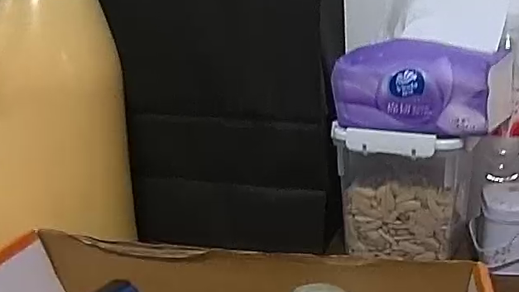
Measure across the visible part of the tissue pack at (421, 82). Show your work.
Actual span ~ 7.6 cm
Edge pixels: (417, 131), (426, 41)
Span in the image = sqrt((426 - 417)**2 + (131 - 41)**2) = 90 px
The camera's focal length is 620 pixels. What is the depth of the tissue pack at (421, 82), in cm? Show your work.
Depth = focal length * actual span / span in the image = 620 * 7.6 / 90 = 52.4 cm
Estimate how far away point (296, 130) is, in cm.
54.7
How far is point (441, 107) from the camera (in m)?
0.486
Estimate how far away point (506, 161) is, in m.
0.587
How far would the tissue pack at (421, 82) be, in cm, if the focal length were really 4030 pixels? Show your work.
Depth = focal length * actual span / span in the image = 4030 * 7.6 / 90 = 340.3 cm
